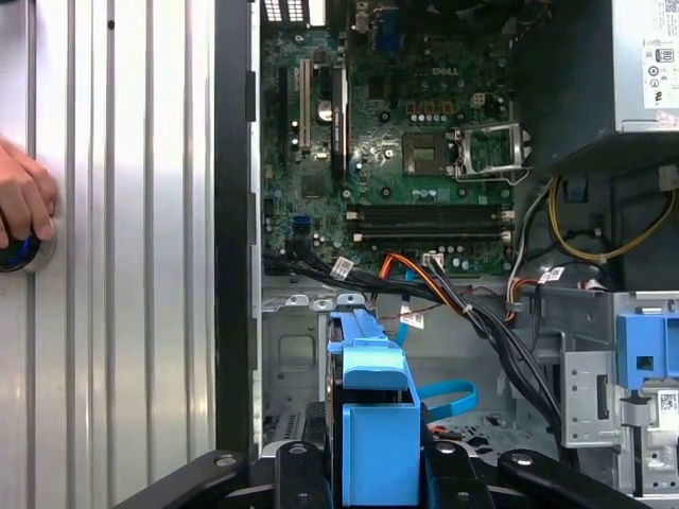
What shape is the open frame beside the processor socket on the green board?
Roughly rectangular
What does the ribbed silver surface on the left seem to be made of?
It seems to be made of metal, possibly aluminium.
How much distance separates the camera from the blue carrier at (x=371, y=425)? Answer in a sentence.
The blue carrier at (x=371, y=425) has a depth from the camera of 0.112 m.
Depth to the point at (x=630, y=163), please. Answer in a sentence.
In camera coordinates, the point at (x=630, y=163) has a depth of 0.353 m.
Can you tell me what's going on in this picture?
An opened desktop computer is seen from above, with its green circuit board, cables and metal housing exposed. A dark gripper at the bottom is near a blue plastic part, and a person's hand rests on a round object at the left edge.
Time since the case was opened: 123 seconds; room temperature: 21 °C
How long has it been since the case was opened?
It has been 123 seconds since the case was opened.
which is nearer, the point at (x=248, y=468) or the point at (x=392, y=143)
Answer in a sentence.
Between the point at (x=248, y=468) and the point at (x=392, y=143), the one more in the foreground is the point at (x=248, y=468).
